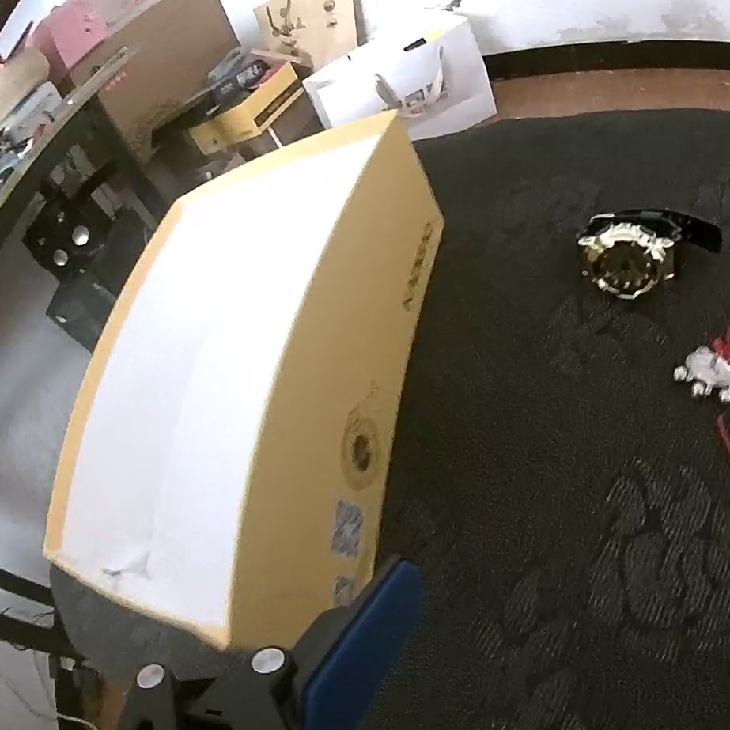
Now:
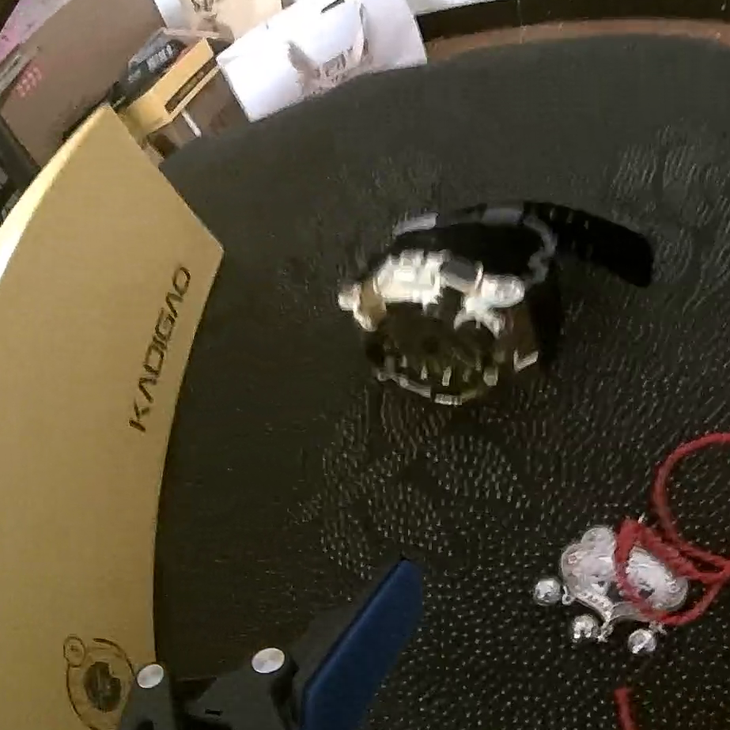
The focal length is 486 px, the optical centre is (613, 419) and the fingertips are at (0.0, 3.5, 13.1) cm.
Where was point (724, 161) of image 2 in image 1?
out of view
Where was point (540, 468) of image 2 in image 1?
[672, 326]
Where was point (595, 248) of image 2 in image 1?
[692, 235]
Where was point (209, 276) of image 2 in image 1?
[439, 232]
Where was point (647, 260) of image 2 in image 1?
[719, 240]
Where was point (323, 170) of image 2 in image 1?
[509, 181]
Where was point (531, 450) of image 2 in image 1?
[667, 319]
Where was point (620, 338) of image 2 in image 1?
[706, 273]
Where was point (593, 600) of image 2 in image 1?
[702, 377]
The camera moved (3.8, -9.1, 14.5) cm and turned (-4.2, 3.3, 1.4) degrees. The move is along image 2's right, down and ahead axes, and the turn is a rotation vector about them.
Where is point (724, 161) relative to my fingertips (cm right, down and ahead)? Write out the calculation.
Match in image 1: out of view, so can't triangulate
Estimated depth ≈ 17.8 cm
Right of the camera ≈ 4.6 cm
Down from the camera ≈ -10.7 cm
Offset = (right, down, depth) − fingertips = (4.6, -10.7, 17.8) − (0.0, 3.5, 13.1) = (4.6, -14.2, 4.7) cm
If I closed now, would that point be between the fingertips? no
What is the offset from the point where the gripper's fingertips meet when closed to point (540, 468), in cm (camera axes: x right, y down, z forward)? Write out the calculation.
Match in image 1: (672, 326)
Lens distortion: small
Without the rotation = (672, 326) rotated by (4.2, -3.3, -1.4) degrees = (642, 288)
Shift in y = 288 − 468 = -180 px
Pixels from centre = 288 − 419 = -131 px
Depth = (focal length × move down − pixels from centre × move ahead) / shift = (486 × (-9.1) − (-131) × 14.5) / (-180) = (-4422.6 − (-1899.5)) / (-180) = -2523.1 / (-180) = 14.0 cm
Right of the camera = (x − centre x) × depth / focal length = (540 − 613) × 14.0 / 486 = -2.1 cm
Down from the camera = (y − centre y) × depth / focal length = (468 − 419) × 14.0 / 486 = 1.4 cm
Offset = (right, down, depth) − fingertips = (-2.1, 1.4, 14.0) − (0.0, 3.5, 13.1) = (-2.1, -2.1, 0.9) cm
If I closed now, would that point be between the fingertips? maybe
